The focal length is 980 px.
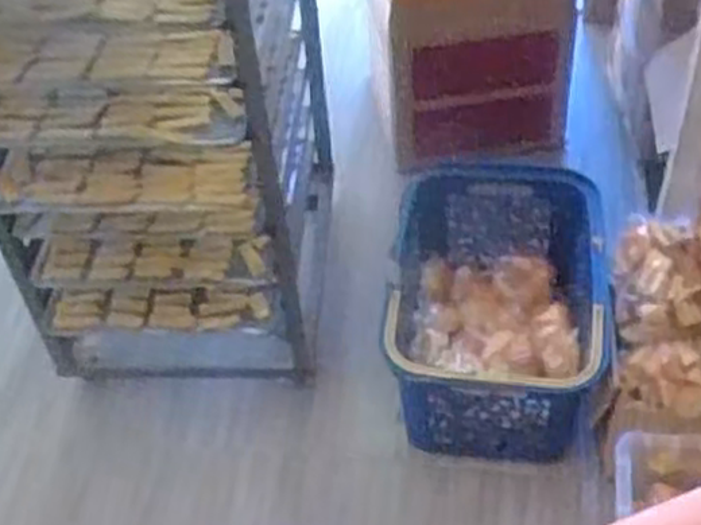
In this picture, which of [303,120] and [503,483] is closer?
[503,483]

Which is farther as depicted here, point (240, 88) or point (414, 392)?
point (414, 392)

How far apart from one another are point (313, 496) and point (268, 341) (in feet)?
0.798

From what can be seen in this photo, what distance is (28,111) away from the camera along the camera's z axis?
3.747ft

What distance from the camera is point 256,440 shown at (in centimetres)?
146.7

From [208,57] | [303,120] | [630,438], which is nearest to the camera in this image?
[208,57]

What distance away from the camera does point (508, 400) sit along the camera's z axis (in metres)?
1.272

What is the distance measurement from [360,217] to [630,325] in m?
0.710

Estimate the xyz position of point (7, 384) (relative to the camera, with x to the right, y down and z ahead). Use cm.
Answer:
(-51.4, 18.3, 148.3)

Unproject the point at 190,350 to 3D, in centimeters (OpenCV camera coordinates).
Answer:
(-23.6, 13.1, 146.1)

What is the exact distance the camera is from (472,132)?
1.834 meters

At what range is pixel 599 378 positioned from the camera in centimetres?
124.5

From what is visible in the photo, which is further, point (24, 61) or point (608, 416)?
point (608, 416)

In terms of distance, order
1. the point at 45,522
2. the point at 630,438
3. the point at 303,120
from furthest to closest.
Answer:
the point at 303,120
the point at 45,522
the point at 630,438

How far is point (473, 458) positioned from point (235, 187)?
54.1cm

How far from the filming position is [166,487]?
1433 mm

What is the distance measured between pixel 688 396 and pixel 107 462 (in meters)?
0.809

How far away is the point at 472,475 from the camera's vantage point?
56.09 inches

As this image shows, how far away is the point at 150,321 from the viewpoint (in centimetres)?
133.7

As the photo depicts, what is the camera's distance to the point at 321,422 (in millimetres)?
1485

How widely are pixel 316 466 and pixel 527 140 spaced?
78.1cm

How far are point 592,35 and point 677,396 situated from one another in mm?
1060

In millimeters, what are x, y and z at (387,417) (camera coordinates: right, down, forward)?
(57, 239, 1509)
